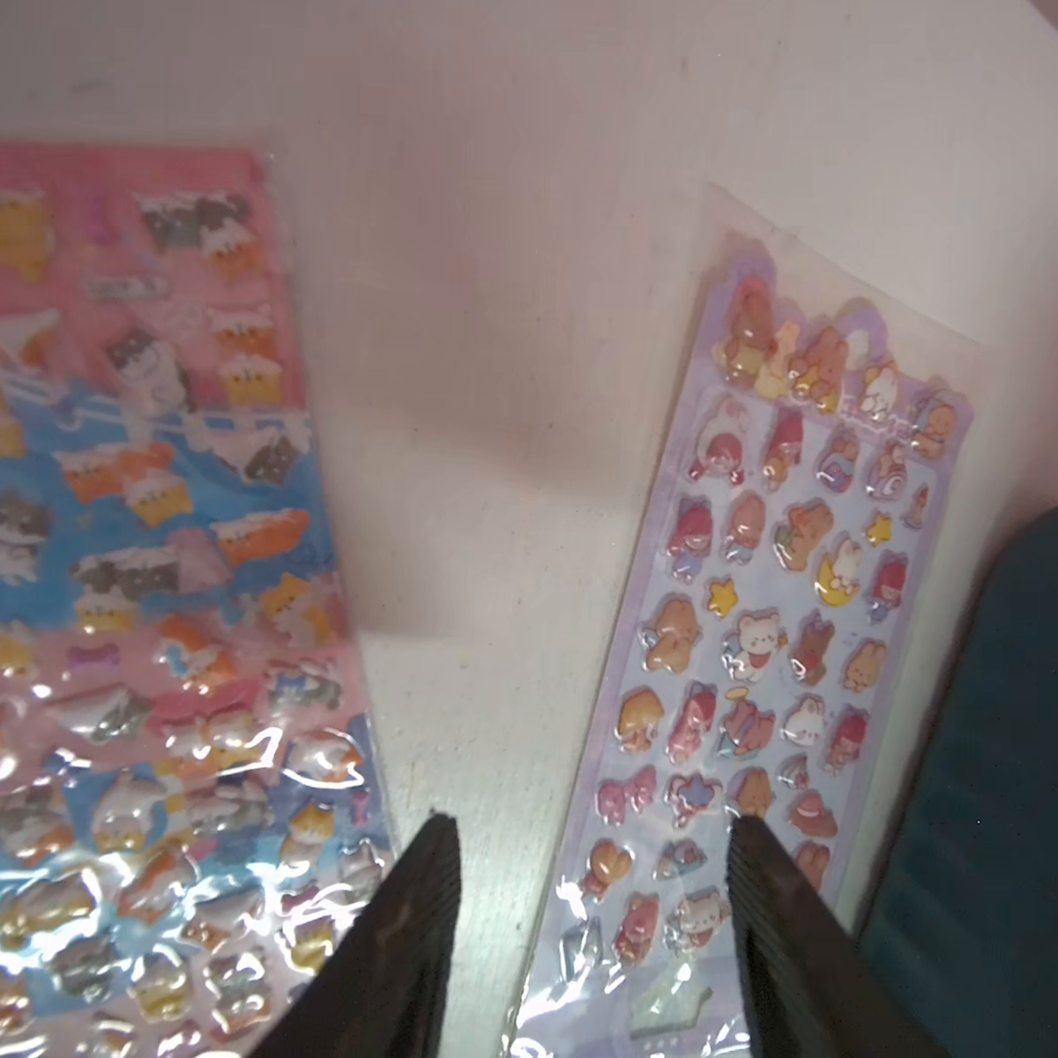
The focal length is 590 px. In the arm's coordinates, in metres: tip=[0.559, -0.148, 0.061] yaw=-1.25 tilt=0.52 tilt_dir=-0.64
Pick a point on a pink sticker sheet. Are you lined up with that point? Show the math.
Pink sticker sheet: pixel (795, 504)
Going straight down, the gripper lands at: (512, 730)
Offset right in the picture: about 0.075 m
Offset up in the picture: about 0.042 m
Picture right, in the arm's axes = (cos(yaw), sin(yaw)) = (cos(-1.25), sin(-1.25)) = (0.315, -0.949)
Picture up, in the arm's axes = (-sin(yaw), cos(yaw)) = (0.949, 0.315)
Move = offset right * picture right + offset up * picture up = 0.075 * (0.315, -0.949) + 0.042 * (0.949, 0.315) = (0.063, -0.058) m
Target = tip + move = (0.559, -0.148) + (0.063, -0.058) = (0.622, -0.206) m
Distance to move = sqrt(0.063^2 + (-0.058)^2) = 0.086 m
Lined up (within 0.02 m)? 0.086 >= 0.02, so no
